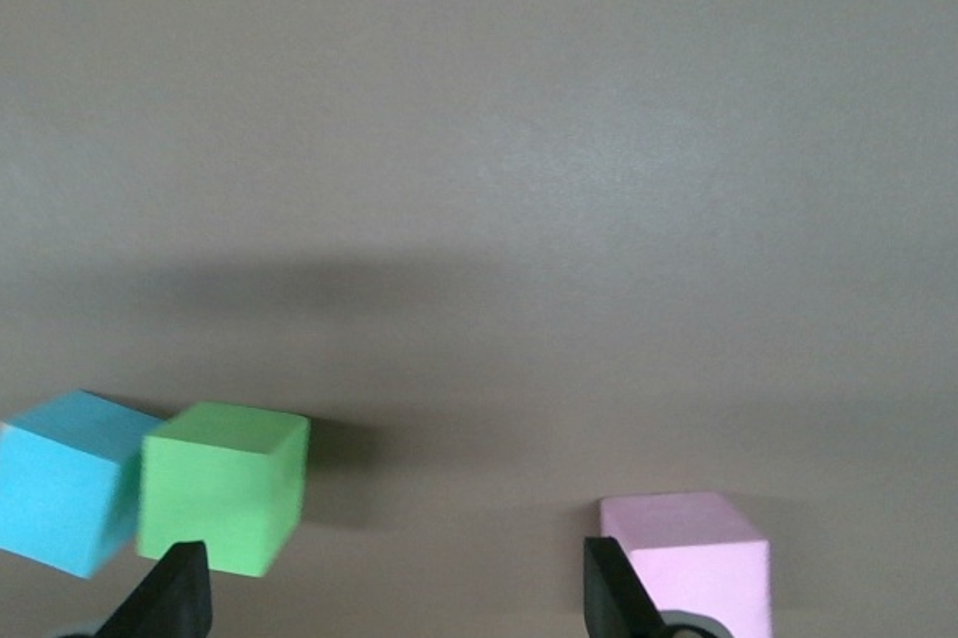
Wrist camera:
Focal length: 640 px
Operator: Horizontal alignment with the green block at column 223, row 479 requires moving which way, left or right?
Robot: Left.
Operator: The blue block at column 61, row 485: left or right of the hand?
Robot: Left.
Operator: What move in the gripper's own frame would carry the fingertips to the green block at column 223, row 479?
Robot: 87 millimetres left / 29 millimetres down / 123 millimetres forward.
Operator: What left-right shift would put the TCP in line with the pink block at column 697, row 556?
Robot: 129 millimetres right.
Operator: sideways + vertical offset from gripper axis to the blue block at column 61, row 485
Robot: 165 millimetres left / 34 millimetres down.
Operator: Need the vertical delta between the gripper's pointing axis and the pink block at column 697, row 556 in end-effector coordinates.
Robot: 64 millimetres down.
